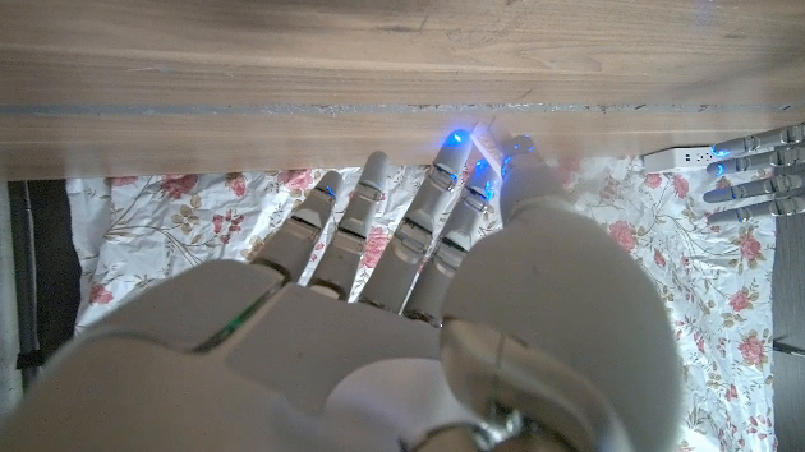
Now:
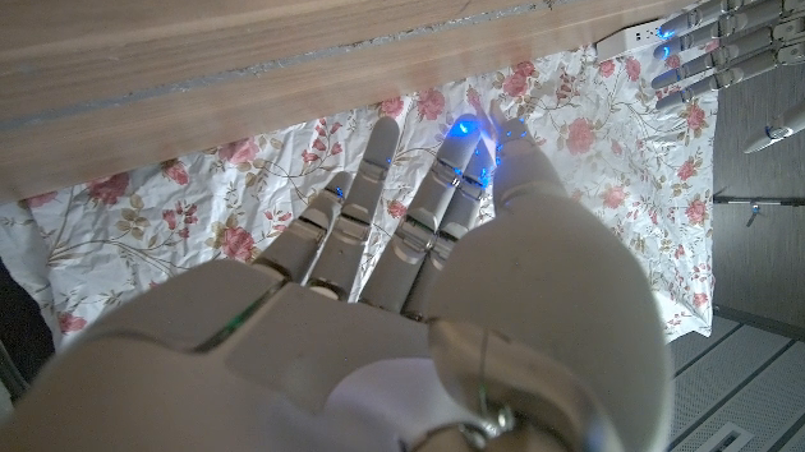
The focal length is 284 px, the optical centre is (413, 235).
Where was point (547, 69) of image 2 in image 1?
[592, 169]
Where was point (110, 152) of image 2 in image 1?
[192, 153]
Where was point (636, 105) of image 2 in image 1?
[683, 221]
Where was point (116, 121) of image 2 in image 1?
[208, 127]
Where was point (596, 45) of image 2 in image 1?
[643, 157]
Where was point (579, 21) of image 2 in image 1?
[629, 131]
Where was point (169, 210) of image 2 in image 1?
[219, 215]
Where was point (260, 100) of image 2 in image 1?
[327, 137]
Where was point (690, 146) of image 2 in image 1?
[744, 276]
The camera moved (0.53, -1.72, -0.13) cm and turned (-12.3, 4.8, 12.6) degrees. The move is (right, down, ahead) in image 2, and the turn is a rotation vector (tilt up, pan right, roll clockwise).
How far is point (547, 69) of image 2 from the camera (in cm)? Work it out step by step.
Same point in image 1: (592, 169)
Lens distortion: small, but non-square pixels can throw off triangulation
Depth by eye ≈ 61.0 cm
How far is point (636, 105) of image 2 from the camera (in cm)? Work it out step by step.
Same point in image 1: (683, 221)
Lens distortion: small, but non-square pixels can throw off triangulation
Depth by eye ≈ 68.5 cm
